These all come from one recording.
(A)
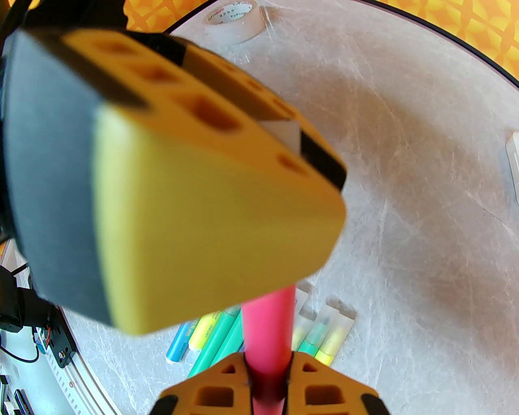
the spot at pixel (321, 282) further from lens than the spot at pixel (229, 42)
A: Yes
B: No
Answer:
B: No
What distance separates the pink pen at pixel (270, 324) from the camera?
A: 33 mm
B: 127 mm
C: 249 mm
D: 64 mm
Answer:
D: 64 mm
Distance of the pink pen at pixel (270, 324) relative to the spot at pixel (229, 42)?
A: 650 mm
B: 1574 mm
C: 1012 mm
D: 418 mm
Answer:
D: 418 mm
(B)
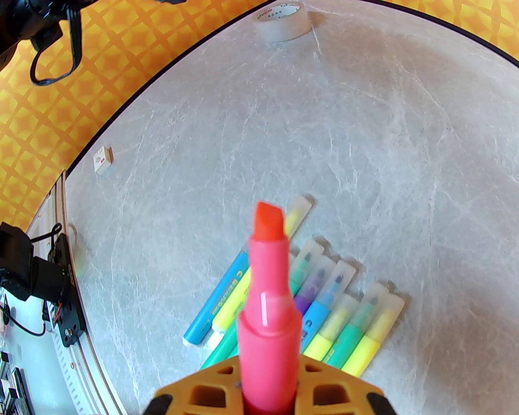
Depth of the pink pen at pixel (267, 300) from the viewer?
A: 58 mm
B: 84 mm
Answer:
A: 58 mm
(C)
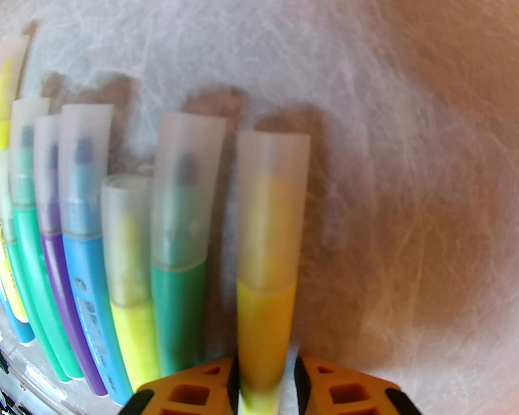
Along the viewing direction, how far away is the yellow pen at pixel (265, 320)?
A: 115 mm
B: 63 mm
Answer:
B: 63 mm
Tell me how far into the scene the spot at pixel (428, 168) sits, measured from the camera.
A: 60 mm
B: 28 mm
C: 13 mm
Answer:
A: 60 mm
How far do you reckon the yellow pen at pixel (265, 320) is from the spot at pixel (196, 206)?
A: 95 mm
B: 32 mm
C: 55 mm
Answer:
B: 32 mm
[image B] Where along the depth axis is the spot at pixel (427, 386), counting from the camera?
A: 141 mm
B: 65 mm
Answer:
A: 141 mm
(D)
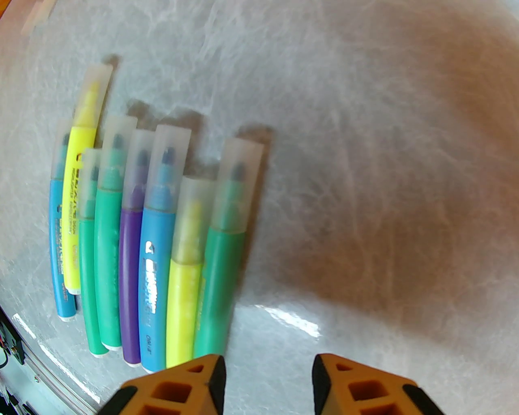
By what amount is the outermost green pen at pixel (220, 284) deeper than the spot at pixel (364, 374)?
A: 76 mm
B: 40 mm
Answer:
B: 40 mm
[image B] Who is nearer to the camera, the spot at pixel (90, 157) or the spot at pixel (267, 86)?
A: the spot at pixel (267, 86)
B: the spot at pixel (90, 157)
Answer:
A: the spot at pixel (267, 86)
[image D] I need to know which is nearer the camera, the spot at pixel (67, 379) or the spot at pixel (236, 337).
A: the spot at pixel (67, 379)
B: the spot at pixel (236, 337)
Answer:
B: the spot at pixel (236, 337)
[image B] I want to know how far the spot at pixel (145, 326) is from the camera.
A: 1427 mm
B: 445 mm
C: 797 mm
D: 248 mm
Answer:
D: 248 mm
